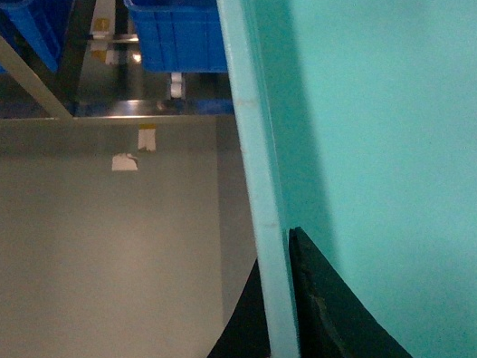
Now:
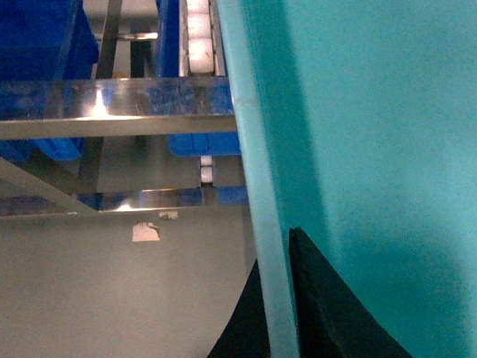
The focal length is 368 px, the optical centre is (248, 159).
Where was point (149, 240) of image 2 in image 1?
[128, 170]
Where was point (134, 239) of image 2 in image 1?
[113, 168]
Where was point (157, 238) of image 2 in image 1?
[135, 168]
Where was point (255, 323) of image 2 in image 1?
on the gripper
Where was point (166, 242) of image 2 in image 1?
[145, 173]
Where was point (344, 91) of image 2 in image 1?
out of view
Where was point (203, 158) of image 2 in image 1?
[173, 75]
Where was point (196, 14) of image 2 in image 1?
out of view
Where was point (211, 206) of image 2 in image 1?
[180, 118]
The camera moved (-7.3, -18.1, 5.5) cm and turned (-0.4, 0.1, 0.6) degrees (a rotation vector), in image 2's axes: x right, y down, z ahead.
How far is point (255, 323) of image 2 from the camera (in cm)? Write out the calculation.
In image 1: it moves with the camera, so can't triangulate
Depth by eye ~ 6.6 cm
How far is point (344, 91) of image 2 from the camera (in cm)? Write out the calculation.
In image 1: out of view, so can't triangulate
Depth by eye ~ 15.1 cm
